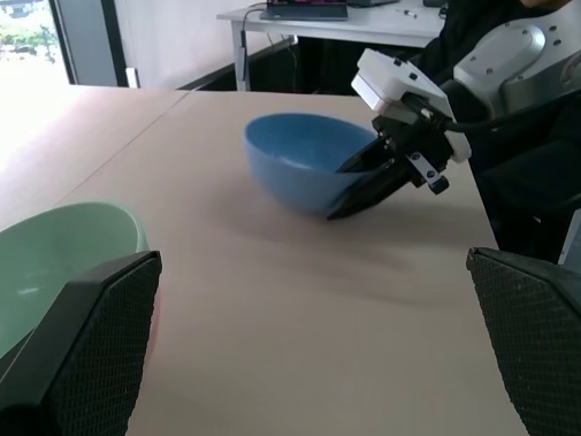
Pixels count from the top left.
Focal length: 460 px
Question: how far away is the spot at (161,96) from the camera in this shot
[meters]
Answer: Roughly 0.662m.

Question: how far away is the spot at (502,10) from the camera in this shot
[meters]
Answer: Roughly 0.871m.

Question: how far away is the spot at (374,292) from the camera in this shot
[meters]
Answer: Roughly 0.302m.

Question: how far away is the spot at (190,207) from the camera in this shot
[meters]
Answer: Roughly 0.393m.

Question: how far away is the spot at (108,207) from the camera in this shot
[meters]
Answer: Roughly 0.245m.

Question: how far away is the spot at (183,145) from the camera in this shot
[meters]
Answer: Roughly 0.511m.

